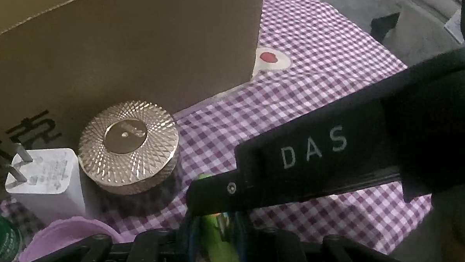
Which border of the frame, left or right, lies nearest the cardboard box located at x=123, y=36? left
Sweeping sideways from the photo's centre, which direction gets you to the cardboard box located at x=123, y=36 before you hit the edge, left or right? left
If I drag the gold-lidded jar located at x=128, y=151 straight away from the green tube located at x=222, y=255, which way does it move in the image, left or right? left
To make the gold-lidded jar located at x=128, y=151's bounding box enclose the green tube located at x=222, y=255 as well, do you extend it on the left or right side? right
